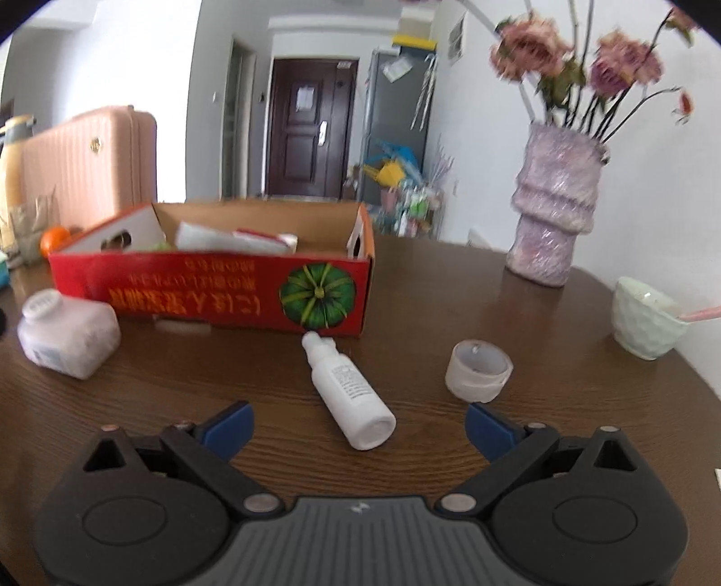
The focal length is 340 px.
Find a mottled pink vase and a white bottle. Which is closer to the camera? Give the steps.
Mottled pink vase: pixel (557, 194), depth: about 38.2 cm
White bottle: pixel (364, 418), depth: about 17.1 cm
Depths: 17.1 < 38.2
Answer: white bottle
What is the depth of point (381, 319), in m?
0.314
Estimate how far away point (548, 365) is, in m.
0.274
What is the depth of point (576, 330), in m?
0.341
